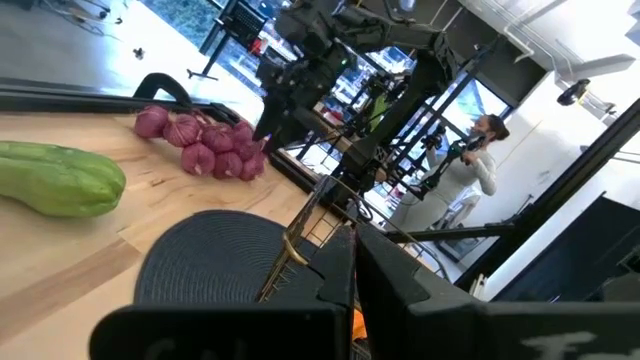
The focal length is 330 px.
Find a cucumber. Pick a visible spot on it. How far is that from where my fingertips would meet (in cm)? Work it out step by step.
Where the fingertips would meet: pixel (353, 239), depth ~ 11.0 cm
Cucumber: pixel (65, 180), depth ~ 26.0 cm
Forward = object depth - fingertip depth = 26.0 - 11.0 = 15.0 cm
Right of the fingertips ~ -21.9 cm
Down from the fingertips ~ -2.1 cm
Straight-line distance = sqrt(forward**2 + right**2 + down**2) = sqrt(15.0**2 + (-21.9)**2 + (-2.1)**2) = 26.6 cm
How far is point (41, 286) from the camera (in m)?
0.231
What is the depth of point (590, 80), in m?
3.923
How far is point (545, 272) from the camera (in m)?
3.087
